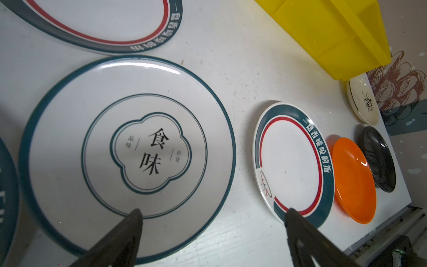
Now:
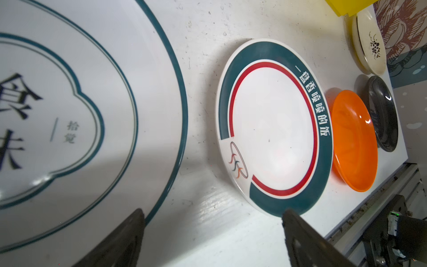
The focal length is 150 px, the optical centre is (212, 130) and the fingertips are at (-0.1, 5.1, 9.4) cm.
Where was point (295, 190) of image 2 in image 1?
[306, 212]
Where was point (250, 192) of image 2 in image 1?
[274, 207]
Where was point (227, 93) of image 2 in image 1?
[258, 137]
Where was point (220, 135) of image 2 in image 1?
[255, 165]
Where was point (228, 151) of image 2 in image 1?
[260, 176]
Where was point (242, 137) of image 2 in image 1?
[267, 168]
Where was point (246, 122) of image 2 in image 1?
[270, 158]
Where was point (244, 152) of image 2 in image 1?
[269, 178]
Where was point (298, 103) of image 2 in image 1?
[306, 146]
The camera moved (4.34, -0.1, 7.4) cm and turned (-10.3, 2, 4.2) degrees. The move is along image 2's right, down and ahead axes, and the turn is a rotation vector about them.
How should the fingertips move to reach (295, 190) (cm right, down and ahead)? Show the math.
Match in image 1: (306, 212)
Lens distortion: small, but non-square pixels can throw off triangulation
Estimated depth ~ 16.8 cm
Right of the camera ~ 9.3 cm
Down from the camera ~ 6.3 cm
From the fingertips = (right, down, depth) - fingertips = (9.3, 6.3, 16.8) - (-0.1, 5.1, 9.4) = (9.4, 1.2, 7.4) cm
Would the fingertips close on that exact spot? no
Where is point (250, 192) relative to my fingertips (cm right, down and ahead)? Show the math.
Match in image 1: (274, 207)
Lens distortion: small, but non-square pixels can throw off triangulation
Estimated depth ~ 13.3 cm
Right of the camera ~ 3.3 cm
Down from the camera ~ 5.1 cm
From the fingertips = (right, down, depth) - fingertips = (3.3, 5.1, 13.3) - (-0.1, 5.1, 9.4) = (3.4, 0.0, 3.9) cm
Would the fingertips close on that exact spot? no
